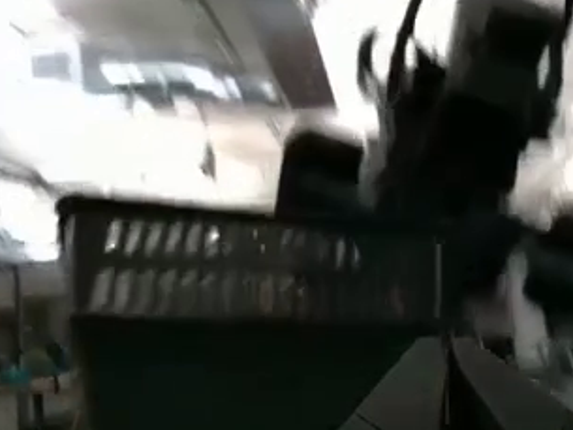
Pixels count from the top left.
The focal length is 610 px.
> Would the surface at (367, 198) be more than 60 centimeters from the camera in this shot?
nope
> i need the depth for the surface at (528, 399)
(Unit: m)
0.073 meters
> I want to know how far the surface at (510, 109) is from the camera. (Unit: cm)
29.1 centimeters
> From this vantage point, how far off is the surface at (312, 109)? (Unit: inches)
167.5 inches
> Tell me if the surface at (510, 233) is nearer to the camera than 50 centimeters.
yep
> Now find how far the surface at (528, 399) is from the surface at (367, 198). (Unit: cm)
25.3 centimeters
